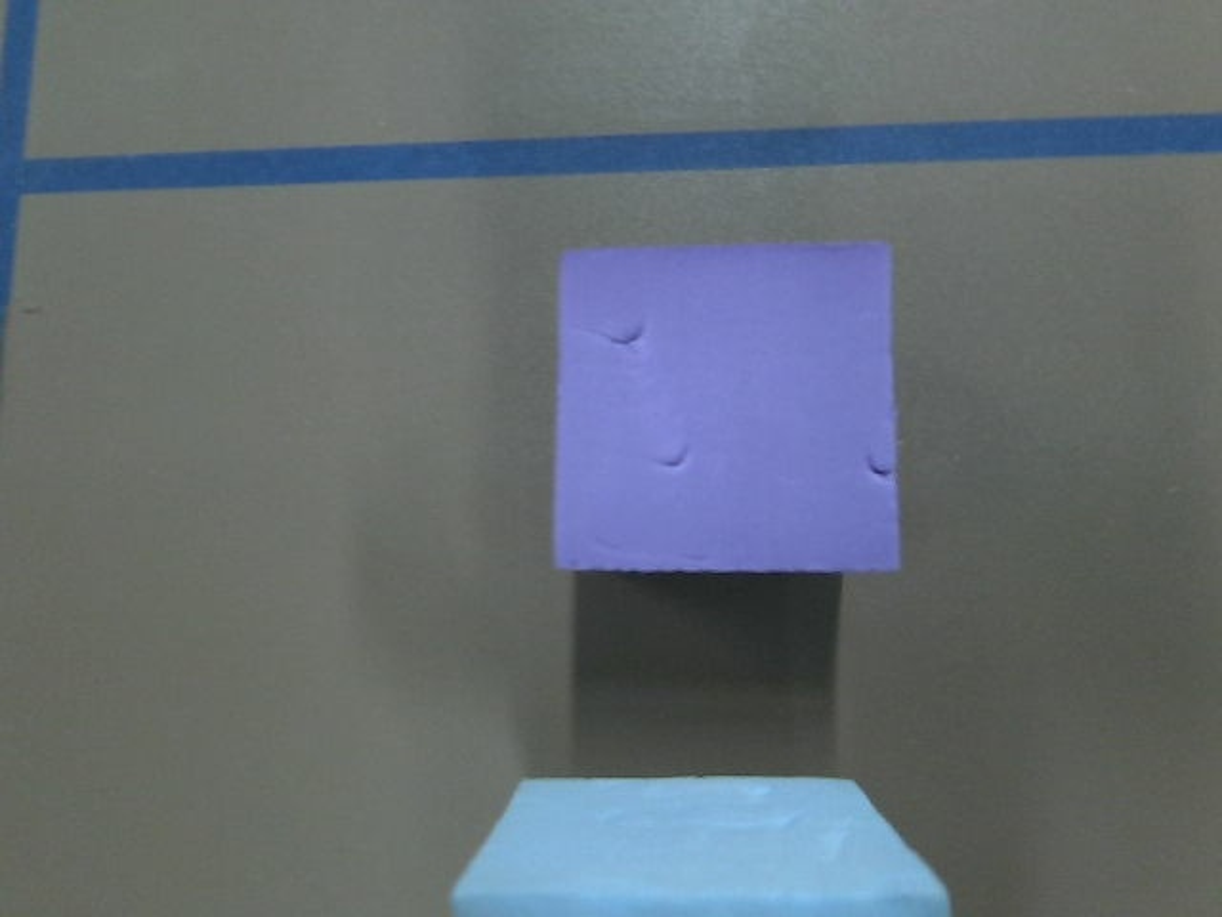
Set the gripper width for the purple block: how wide is it, in millimeters? No need to be exact. Reply in plain English.
Side to side, the width of the purple block is about 60 mm.
How far from the camera would you say the purple block is, in millimeters? No need to be exact. Reply in plain English.
Relative to the camera, the purple block sits at a depth of 160 mm.
